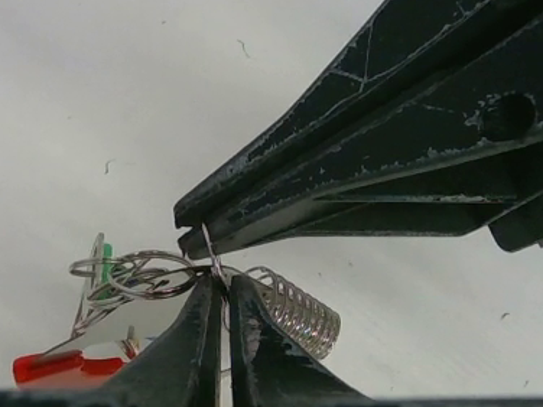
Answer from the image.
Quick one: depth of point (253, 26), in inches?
15.9 in, roughly.
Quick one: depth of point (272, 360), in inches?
3.5 in, roughly.
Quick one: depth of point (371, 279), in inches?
12.9 in, roughly.
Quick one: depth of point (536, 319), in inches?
13.5 in, roughly.
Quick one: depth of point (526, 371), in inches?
12.7 in, roughly.
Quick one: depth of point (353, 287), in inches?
12.7 in, roughly.
